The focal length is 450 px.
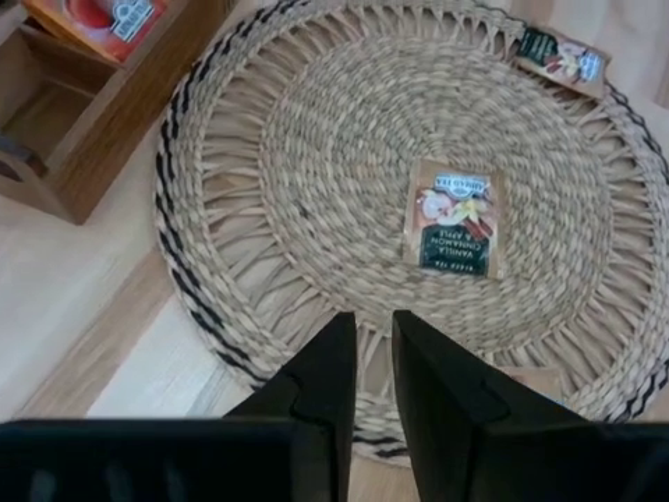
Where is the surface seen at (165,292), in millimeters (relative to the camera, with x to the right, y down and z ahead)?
(-95, 23, 254)

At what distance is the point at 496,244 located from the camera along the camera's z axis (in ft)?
0.943

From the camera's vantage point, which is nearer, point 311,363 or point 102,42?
point 311,363

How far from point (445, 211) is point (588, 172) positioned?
0.128 metres

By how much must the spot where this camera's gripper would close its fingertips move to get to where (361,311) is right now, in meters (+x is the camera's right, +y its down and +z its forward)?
(0.005, 0.015, 0.154)

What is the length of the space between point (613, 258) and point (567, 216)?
0.135ft

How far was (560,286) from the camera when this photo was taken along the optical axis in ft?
0.953

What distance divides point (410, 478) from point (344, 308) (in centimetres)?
9.6

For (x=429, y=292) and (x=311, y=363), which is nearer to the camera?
(x=311, y=363)

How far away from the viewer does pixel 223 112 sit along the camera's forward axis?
0.305m

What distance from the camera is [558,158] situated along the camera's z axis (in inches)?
13.05

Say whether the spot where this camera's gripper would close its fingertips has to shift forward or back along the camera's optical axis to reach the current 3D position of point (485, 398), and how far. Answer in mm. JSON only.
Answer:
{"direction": "back", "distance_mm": 45}

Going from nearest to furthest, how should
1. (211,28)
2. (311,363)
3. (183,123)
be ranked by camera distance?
(311,363) < (183,123) < (211,28)

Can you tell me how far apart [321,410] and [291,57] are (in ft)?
1.047

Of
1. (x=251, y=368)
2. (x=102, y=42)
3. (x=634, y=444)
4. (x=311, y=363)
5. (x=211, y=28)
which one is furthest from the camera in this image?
(x=211, y=28)

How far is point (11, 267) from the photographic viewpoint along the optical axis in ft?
0.810

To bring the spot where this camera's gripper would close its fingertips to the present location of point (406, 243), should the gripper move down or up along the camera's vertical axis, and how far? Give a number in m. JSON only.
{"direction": "up", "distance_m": 0.025}

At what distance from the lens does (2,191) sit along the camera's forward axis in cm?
25.6

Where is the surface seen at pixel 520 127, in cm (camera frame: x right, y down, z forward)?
(13.9, -9.2, 33.8)

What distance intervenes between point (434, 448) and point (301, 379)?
26mm

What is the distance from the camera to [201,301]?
252 millimetres

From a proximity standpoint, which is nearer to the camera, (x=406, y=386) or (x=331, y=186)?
(x=406, y=386)

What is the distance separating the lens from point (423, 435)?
0.082 meters

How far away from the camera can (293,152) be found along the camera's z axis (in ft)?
0.984

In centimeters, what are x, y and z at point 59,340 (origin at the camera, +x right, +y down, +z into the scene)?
(-14.5, 4.7, 23.5)

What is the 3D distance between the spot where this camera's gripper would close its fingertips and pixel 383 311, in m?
0.158

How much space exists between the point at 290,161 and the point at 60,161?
0.429ft
